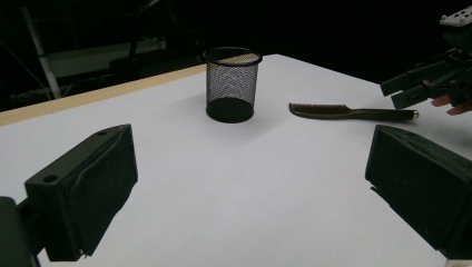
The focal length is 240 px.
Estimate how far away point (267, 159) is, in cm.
32.2
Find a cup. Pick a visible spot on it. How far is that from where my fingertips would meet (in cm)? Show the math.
Where the fingertips would meet: at (256, 149), depth ≈ 11.4 cm
Cup: at (222, 96), depth ≈ 36.7 cm
Ahead = object depth - fingertip depth = 36.7 - 11.4 = 25.3 cm
Right of the fingertips ≈ -3.1 cm
Down from the fingertips ≈ -6.4 cm
Total distance = √(ahead² + right² + down²) = √(25.3² + (-3.1)² + (-6.4)²) = 26.3 cm
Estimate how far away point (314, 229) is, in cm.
23.6
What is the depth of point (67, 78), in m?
1.774
